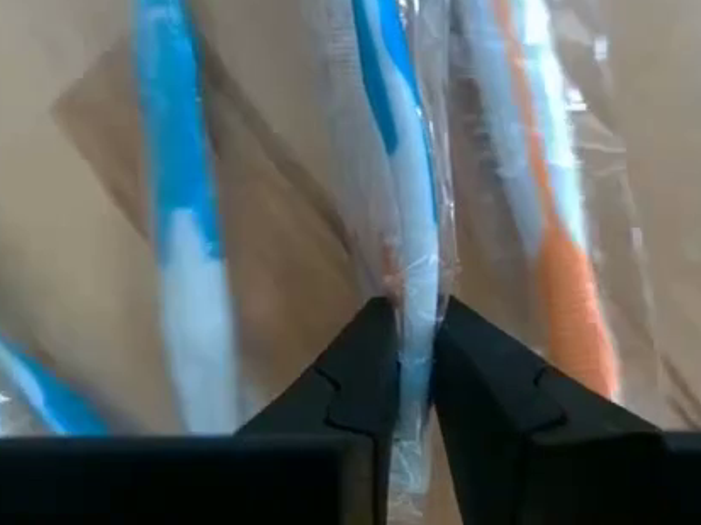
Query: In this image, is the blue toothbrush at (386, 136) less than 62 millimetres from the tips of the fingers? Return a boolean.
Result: True
